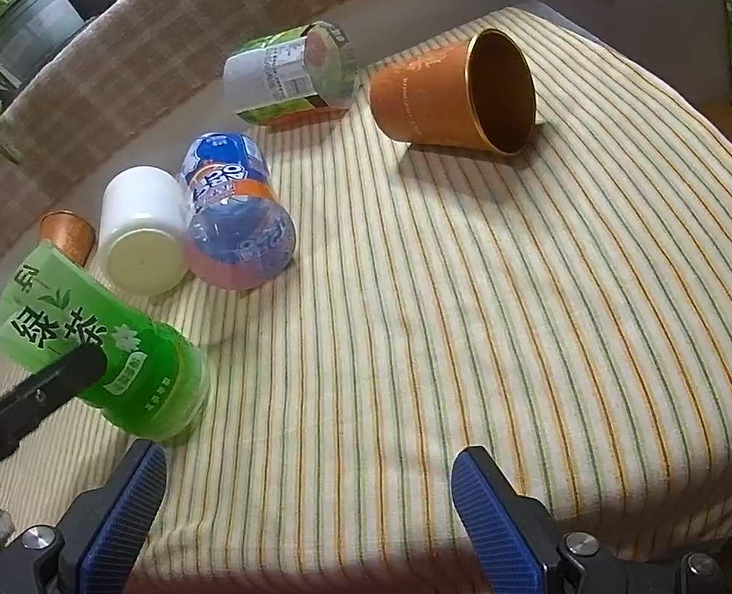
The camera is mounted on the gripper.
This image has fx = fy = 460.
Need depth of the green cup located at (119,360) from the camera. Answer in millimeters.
Around 199 mm
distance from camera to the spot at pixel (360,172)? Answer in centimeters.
Around 31 cm
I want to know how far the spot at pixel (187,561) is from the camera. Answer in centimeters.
Around 18 cm
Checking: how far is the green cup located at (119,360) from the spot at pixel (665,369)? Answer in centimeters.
Around 24 cm
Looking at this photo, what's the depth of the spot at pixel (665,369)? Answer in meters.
Around 0.15 m
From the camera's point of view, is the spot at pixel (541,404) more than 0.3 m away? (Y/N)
N
